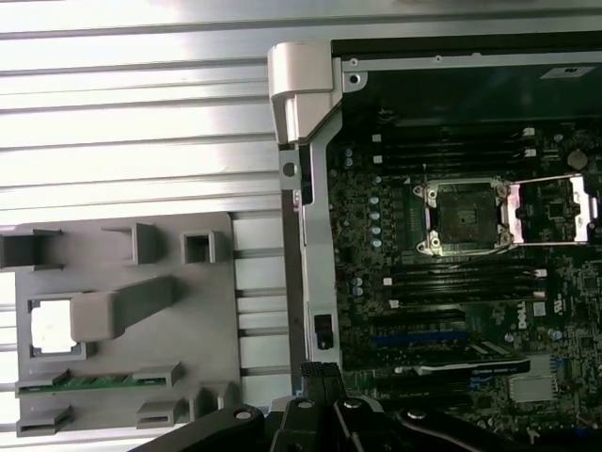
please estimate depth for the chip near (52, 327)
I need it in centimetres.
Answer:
The depth is 35.3 centimetres.
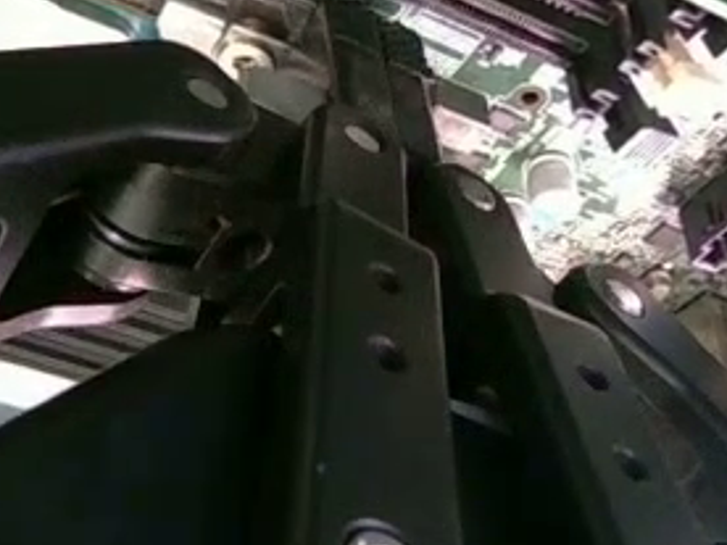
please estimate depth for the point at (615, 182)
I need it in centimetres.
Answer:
The depth is 18.2 centimetres.
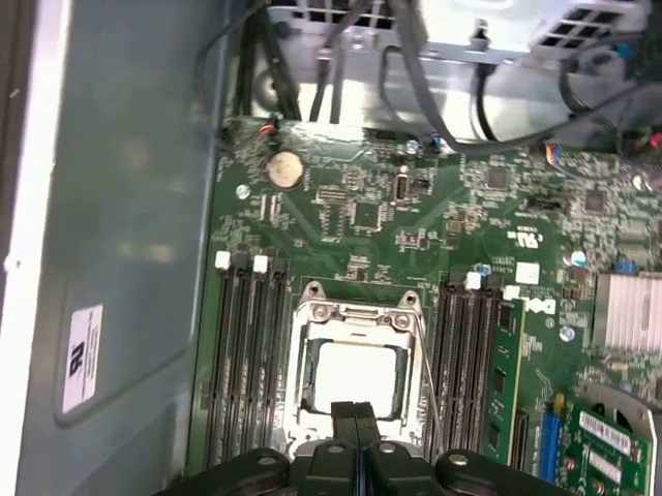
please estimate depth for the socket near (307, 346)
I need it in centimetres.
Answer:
The depth is 23.2 centimetres.
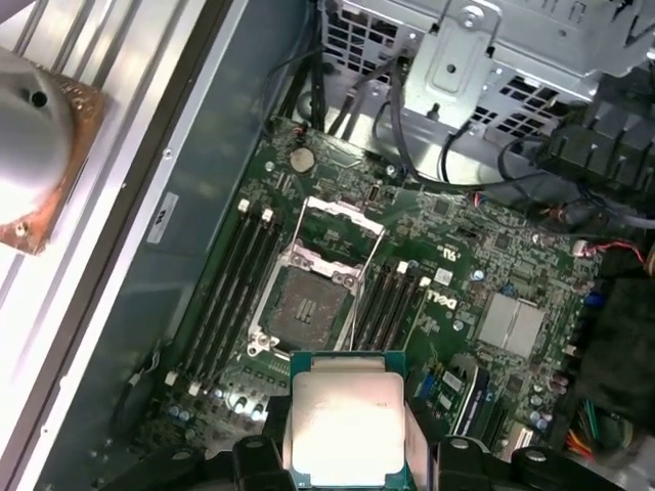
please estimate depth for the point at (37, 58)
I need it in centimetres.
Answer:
The depth is 36.7 centimetres.
